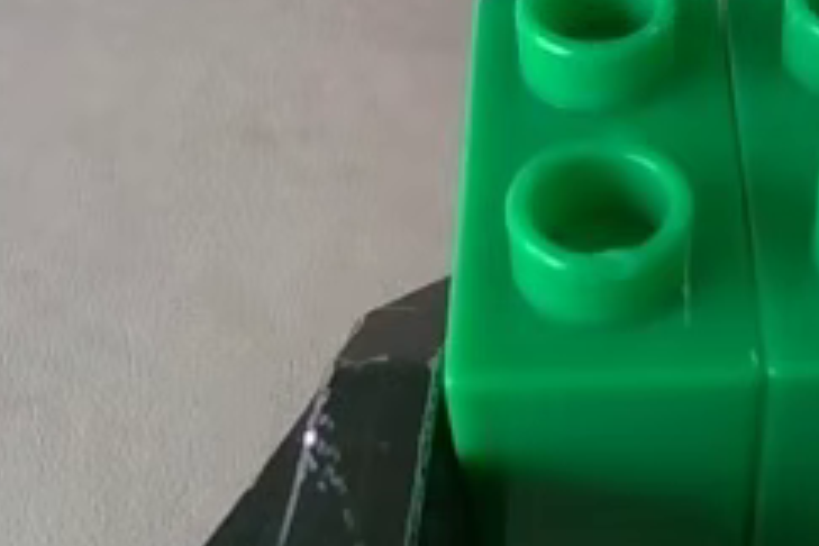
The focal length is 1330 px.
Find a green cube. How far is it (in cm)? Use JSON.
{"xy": [604, 375], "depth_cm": 6.9}
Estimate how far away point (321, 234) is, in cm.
11.8
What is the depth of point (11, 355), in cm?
11.3
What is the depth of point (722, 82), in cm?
8.1
